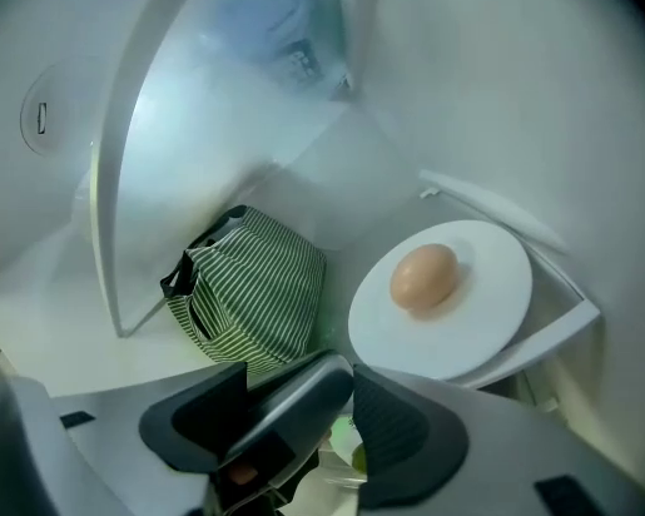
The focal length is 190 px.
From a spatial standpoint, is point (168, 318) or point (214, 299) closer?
point (214, 299)

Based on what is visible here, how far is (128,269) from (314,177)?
1.179 ft

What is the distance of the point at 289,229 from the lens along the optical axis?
344mm

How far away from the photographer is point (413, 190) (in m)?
0.309

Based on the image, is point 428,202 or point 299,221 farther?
point 299,221

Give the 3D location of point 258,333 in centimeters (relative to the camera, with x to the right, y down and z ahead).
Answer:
(-6.6, 7.9, 18.0)

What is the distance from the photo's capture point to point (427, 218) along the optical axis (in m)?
0.279

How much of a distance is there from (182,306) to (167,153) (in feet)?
0.754

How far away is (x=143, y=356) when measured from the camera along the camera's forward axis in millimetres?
181

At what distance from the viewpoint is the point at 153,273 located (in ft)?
0.828

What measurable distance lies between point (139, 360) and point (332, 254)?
378 mm

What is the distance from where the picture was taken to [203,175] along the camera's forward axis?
0.234 m

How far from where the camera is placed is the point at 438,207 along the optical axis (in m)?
0.265

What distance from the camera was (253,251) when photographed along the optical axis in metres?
0.234

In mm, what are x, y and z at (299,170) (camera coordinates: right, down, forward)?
(-36, -149, 312)

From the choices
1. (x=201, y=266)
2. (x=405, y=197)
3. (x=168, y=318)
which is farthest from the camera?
(x=405, y=197)

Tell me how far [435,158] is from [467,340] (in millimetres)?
204

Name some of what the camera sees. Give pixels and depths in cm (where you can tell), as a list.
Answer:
- round white plate (467, 326)
- green-and-white striped bag (254, 291): 19.8 cm
- white rail (567, 326)
- white fridge shelf (49, 306)
